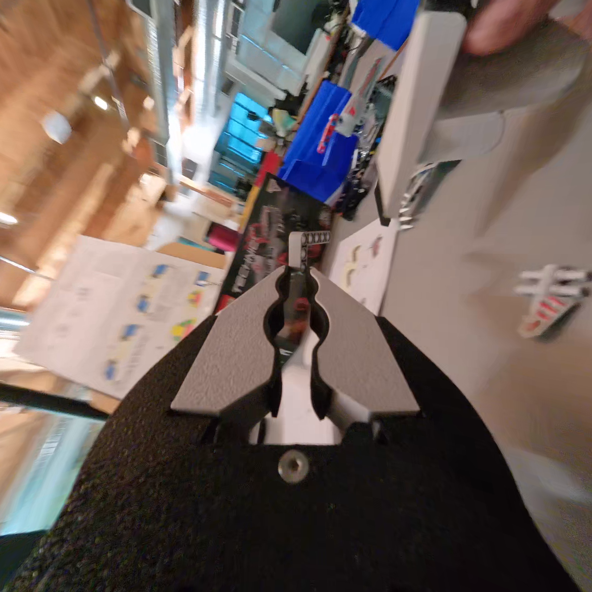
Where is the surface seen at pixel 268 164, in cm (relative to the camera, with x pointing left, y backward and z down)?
(23.2, -211.2, -112.1)

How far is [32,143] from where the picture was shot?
263.4 centimetres

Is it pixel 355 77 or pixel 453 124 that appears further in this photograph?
pixel 355 77

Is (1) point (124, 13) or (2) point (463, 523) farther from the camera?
(1) point (124, 13)

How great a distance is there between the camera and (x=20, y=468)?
4347mm

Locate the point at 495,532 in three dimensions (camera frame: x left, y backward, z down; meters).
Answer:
(-0.034, -0.042, 0.040)

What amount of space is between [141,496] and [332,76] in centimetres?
357.8

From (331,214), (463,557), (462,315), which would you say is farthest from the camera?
(331,214)

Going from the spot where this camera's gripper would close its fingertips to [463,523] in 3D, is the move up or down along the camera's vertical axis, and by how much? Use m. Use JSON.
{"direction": "down", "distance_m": 0.054}

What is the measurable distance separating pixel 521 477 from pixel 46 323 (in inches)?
29.13

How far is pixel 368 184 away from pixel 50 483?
7.061 meters

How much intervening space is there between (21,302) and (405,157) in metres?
5.204

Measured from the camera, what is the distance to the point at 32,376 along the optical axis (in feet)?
12.273

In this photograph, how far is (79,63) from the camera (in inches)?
114.94

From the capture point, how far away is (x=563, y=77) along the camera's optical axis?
86mm

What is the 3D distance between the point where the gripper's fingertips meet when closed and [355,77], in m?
0.896

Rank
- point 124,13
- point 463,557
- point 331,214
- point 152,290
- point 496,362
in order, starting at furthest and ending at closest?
point 124,13, point 152,290, point 331,214, point 496,362, point 463,557

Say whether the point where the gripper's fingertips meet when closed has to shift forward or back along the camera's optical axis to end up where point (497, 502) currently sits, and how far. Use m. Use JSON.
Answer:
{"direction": "back", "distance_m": 0.104}

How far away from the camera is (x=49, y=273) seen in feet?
12.186

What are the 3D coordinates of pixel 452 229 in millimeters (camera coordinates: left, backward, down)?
(-122, -193, -52)

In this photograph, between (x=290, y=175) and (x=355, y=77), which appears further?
(x=355, y=77)

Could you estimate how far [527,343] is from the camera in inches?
4.86

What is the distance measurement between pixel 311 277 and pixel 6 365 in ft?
16.254

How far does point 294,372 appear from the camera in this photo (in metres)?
0.301

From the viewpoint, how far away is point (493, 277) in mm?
151

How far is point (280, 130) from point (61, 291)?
455.8cm

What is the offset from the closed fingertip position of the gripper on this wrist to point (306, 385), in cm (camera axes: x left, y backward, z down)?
(-1.1, -10.6, 10.8)
